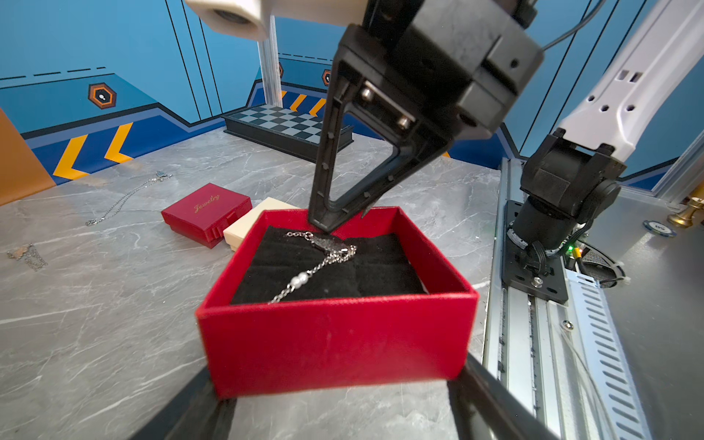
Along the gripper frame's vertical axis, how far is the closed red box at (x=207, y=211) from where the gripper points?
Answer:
6.3 cm down
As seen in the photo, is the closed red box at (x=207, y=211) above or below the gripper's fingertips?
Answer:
above
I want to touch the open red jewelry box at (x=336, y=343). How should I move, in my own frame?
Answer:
0.3 cm to the left, then 2.7 cm up, then 1.5 cm back
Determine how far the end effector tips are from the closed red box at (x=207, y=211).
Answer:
32.2 cm
